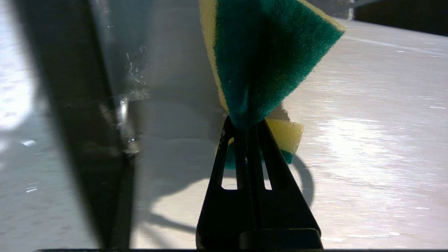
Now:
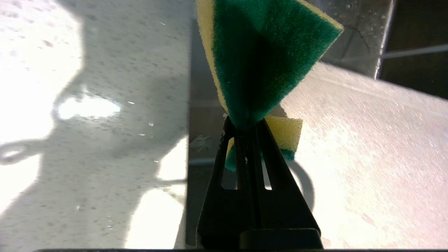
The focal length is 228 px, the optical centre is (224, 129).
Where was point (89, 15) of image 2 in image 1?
out of view
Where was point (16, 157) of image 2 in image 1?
out of view
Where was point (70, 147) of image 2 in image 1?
out of view
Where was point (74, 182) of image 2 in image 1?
out of view
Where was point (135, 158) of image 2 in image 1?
[10, 191]
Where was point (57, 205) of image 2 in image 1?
out of view
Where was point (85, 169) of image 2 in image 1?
out of view
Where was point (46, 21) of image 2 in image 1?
out of view
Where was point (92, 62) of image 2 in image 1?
out of view
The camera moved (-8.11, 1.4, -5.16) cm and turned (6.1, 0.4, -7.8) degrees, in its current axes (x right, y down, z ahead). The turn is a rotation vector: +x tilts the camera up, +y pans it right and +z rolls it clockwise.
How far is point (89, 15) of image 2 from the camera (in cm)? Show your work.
In image 1: out of view, so can't triangulate
Depth by eye ~ 17.6 cm
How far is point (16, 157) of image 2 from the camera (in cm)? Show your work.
In image 1: out of view, so can't triangulate
Depth by eye ~ 18.2 cm
